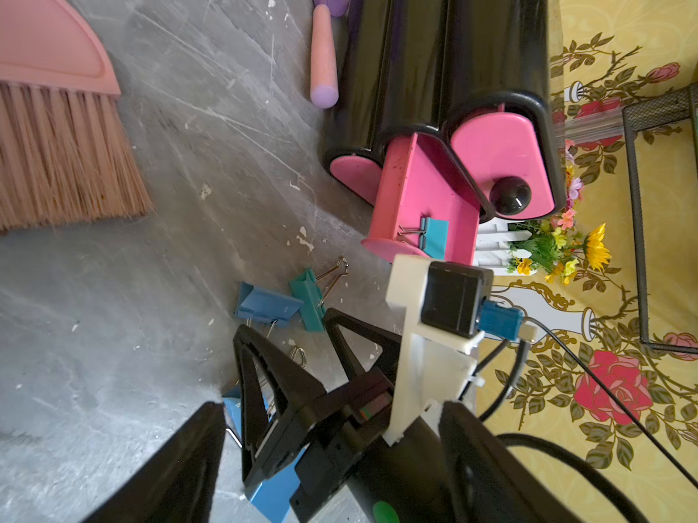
To grasp the teal binder clip seen at (306, 291), the jaws have to slide left.
Distance from the fingertips to the pink brush: 0.25 metres.
Projected onto the approach axis, the distance from the fingertips to the teal binder clip seen at (306, 291) comes to 0.16 metres.
